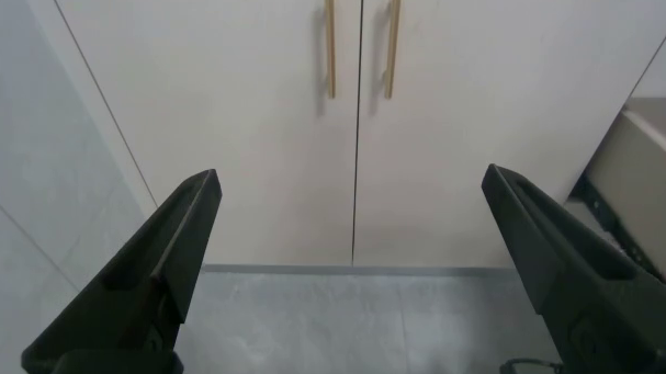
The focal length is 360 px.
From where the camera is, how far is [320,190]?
659 mm

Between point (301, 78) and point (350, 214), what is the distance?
297 millimetres

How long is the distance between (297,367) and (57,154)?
1.980ft

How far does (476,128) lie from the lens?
566 millimetres

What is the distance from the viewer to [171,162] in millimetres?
618

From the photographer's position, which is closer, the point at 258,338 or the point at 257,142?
the point at 257,142

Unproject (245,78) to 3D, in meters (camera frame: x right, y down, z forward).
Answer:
(-0.130, -0.158, 0.513)

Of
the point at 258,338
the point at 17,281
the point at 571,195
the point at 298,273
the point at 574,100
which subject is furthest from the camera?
the point at 298,273

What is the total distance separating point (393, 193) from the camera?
664 mm

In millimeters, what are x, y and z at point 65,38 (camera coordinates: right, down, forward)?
(-372, -206, 477)

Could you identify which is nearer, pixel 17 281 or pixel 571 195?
pixel 17 281

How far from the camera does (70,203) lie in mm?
517

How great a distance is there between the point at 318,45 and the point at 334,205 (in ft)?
1.015

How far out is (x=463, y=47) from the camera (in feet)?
1.577

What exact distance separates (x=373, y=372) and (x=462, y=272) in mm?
342

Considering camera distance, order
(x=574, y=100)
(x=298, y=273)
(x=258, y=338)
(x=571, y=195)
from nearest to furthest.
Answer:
(x=574, y=100), (x=571, y=195), (x=258, y=338), (x=298, y=273)

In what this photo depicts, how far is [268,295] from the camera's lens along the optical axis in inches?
34.24

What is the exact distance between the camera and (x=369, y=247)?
773 mm

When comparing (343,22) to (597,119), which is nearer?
(343,22)

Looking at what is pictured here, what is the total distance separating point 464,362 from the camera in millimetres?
755

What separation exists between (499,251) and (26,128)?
2.840 feet

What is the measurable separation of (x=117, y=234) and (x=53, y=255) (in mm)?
140

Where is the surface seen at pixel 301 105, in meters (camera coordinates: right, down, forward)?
(-0.051, -0.124, 0.542)
